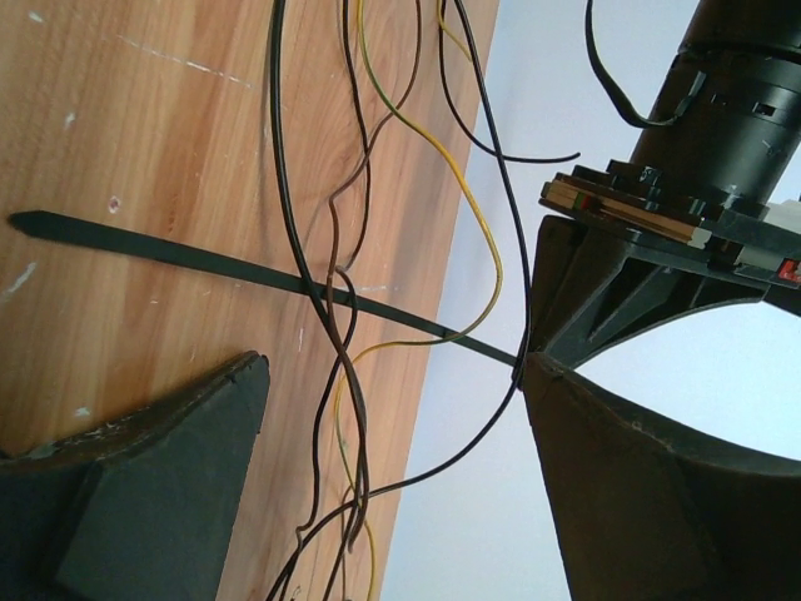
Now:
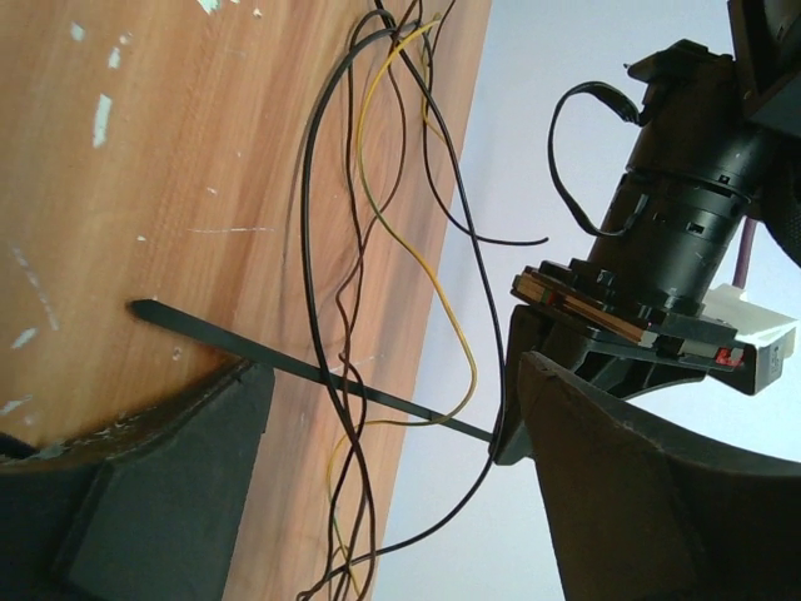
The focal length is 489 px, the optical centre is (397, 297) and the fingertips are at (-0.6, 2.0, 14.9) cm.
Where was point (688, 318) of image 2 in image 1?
[750, 219]
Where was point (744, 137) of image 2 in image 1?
out of view
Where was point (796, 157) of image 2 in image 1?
out of view
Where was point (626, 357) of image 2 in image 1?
[672, 268]
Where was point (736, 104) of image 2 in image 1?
out of view
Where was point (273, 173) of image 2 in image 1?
[244, 7]
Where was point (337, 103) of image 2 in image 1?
out of view
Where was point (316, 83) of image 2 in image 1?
out of view
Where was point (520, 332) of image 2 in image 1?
[548, 244]
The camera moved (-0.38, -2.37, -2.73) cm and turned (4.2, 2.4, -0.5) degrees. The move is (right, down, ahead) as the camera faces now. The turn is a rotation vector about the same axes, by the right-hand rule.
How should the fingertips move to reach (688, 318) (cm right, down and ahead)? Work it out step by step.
Match in image 1: (750, 219)
Lens distortion: small
Without the rotation = (750, 219) rotated by (-4.2, -2.4, 0.5) degrees = (717, 260)
Parallax in y = 260 - 318 = -58 px
Pixels from centre = 260 - 297 = -37 px
Depth = (focal length * move down - pixels from centre * move ahead) / parallax = (489 * (-2.37) - (-37) * (-2.73)) / (-58) = (-1158.93 - 101.01) / (-58) = -1259.94 / (-58) = 21.7 cm
Right of the camera ≈ 13.1 cm
Down from the camera ≈ 1.0 cm
Offset = (right, down, depth) - fingertips = (13.1, 1.0, 21.7) - (-0.6, 2.0, 14.9) = (13.7, -1.0, 6.8) cm
Between the fingers? no
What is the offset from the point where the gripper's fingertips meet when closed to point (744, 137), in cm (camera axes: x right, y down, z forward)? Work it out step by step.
Match in image 1: out of view, so can't triangulate
Estimated depth ≈ 20.4 cm
Right of the camera ≈ 14.7 cm
Down from the camera ≈ -6.8 cm
Offset = (right, down, depth) - fingertips = (14.7, -6.8, 20.4) - (-0.6, 2.0, 14.9) = (15.3, -8.8, 5.5) cm
Between the fingers? no
